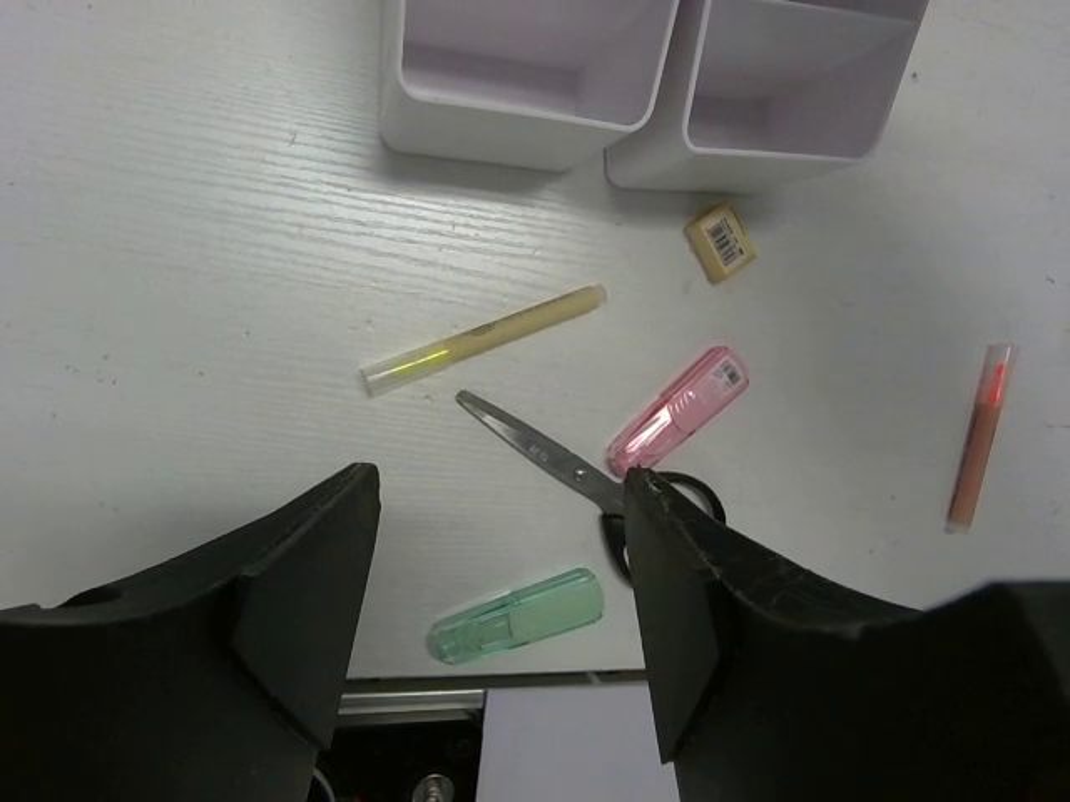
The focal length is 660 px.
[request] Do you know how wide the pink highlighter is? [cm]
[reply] 2.5 cm
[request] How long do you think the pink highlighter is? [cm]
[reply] 8.6 cm
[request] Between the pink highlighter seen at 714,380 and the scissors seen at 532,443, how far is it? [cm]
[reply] 9.9 cm
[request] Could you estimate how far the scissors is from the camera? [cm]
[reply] 31.7 cm
